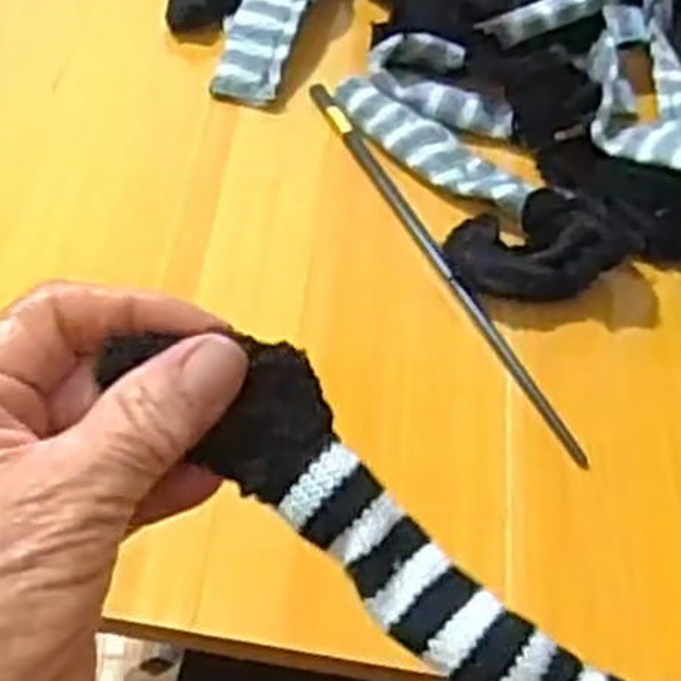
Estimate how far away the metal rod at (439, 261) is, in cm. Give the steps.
Edge pixels: (313, 85), (586, 467)
Actual size ≈ 20.9 cm
Apparent size = √((586 − 313)² + (467 − 85)²) = 470 px
Focal length ≈ 1120 px
Distance = focal length × actual size ÷ apparent size = 1120 × 20.9 ÷ 470 = 49.8 cm
